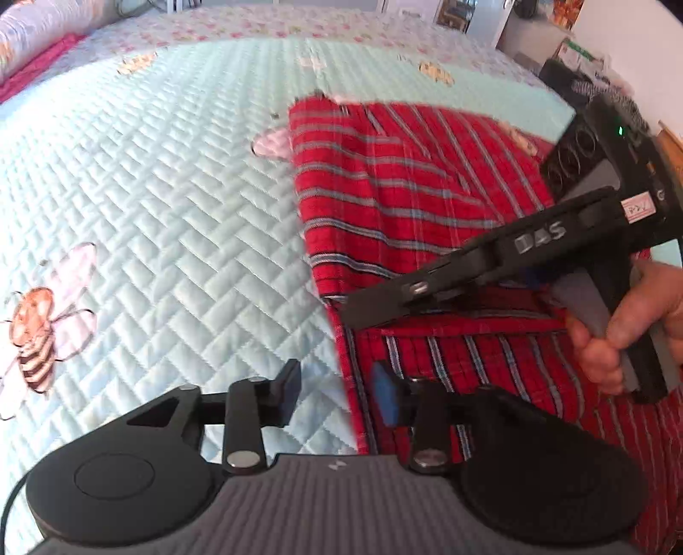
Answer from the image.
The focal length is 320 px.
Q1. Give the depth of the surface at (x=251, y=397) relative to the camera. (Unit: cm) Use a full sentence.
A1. Relative to the camera, the surface at (x=251, y=397) sits at a depth of 8.9 cm.

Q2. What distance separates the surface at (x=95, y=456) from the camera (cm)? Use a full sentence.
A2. Measured from the camera, the surface at (x=95, y=456) is 4.8 cm away.

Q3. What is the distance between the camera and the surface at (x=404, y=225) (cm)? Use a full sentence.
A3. The z-distance from the camera to the surface at (x=404, y=225) is 21.4 cm.

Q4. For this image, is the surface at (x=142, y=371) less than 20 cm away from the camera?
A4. yes

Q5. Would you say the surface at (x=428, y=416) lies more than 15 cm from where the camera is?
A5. no

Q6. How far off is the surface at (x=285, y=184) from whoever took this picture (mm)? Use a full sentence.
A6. In camera coordinates, the surface at (x=285, y=184) has a depth of 235 mm.

